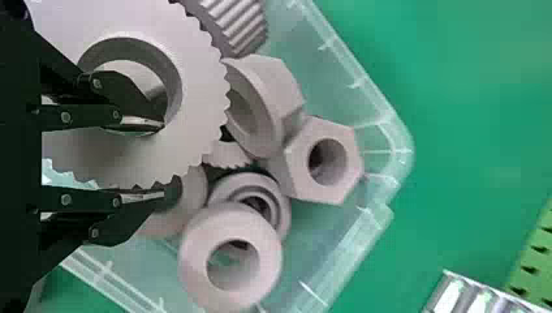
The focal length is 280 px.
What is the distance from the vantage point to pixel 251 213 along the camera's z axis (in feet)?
0.864

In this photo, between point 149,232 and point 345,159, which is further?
point 345,159

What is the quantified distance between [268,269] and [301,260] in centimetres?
3.8

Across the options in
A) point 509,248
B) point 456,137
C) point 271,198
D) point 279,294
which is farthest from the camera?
point 509,248

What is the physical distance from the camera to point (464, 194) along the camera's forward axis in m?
0.523

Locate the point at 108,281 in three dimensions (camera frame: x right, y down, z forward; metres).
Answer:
(-0.116, 0.084, 0.192)

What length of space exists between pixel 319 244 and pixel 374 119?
14.2 cm

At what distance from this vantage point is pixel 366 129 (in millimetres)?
314

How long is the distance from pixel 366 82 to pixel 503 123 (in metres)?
0.474

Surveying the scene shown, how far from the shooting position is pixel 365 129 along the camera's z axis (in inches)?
12.45

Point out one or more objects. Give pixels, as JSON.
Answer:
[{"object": "gear", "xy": [202, 118]}]

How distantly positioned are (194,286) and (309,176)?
0.485ft

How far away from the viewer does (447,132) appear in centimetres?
51.0

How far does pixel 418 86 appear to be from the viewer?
0.487 metres

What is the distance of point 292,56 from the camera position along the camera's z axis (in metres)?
0.306

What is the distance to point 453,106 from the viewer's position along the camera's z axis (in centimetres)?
51.7

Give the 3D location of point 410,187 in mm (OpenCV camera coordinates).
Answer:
(228, 48, 478)

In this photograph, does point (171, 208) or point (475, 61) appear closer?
point (171, 208)
